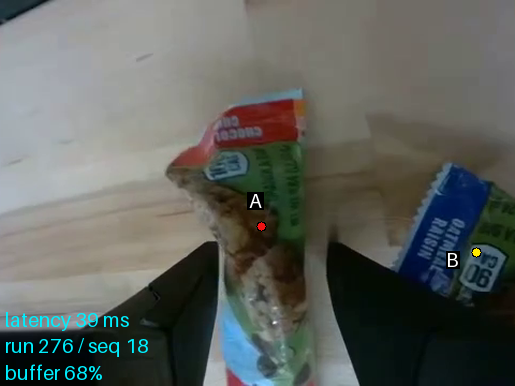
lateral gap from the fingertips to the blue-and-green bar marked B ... 2 in right
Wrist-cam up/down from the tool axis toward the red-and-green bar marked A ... Up
